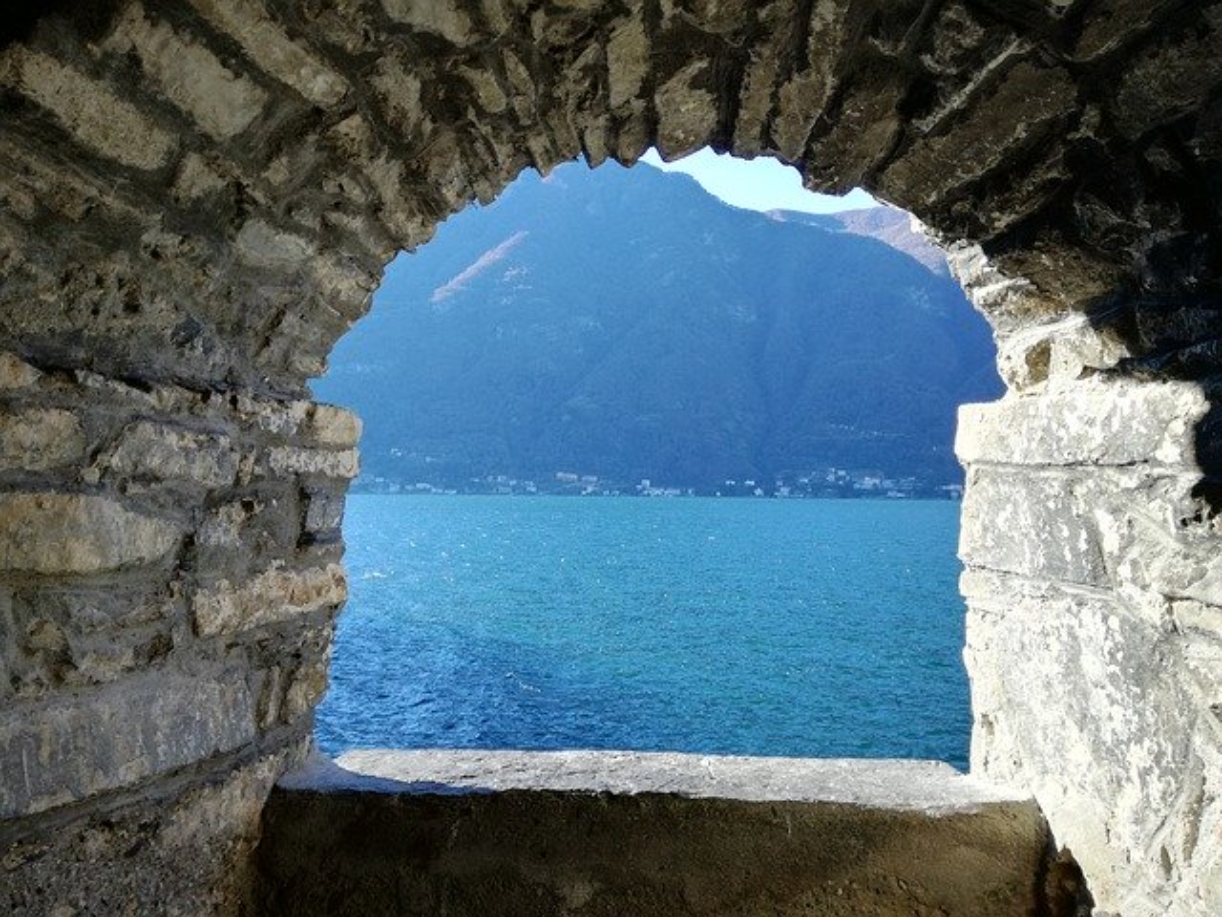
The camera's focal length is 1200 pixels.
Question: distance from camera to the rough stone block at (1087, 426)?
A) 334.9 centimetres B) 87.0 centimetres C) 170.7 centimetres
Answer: C

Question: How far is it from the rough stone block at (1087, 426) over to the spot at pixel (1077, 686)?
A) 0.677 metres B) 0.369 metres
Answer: B

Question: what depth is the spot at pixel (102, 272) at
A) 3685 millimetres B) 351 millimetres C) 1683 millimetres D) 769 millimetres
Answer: C

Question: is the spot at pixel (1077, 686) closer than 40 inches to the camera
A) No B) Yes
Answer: A

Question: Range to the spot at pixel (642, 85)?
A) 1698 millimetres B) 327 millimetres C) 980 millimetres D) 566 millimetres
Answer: A

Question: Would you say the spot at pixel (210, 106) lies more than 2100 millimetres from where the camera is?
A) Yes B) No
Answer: B

